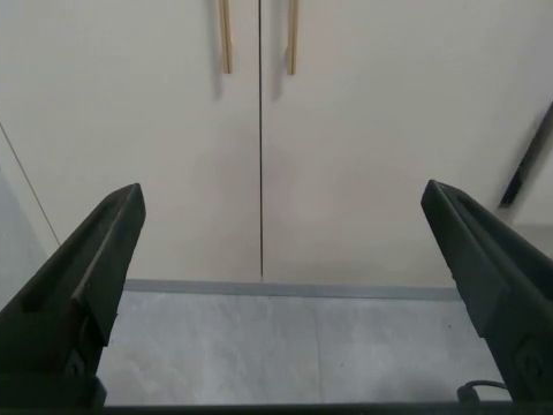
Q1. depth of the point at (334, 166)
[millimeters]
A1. The point at (334, 166) sits about 609mm away.

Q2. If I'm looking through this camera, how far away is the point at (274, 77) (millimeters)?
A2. It's roughly 515mm from the lens.

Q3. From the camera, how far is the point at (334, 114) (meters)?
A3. 0.552m or so.

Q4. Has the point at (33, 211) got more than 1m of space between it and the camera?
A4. nope

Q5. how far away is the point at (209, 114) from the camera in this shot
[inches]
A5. It's roughly 21.6in from the lens.

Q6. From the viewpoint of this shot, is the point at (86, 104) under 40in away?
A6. yep

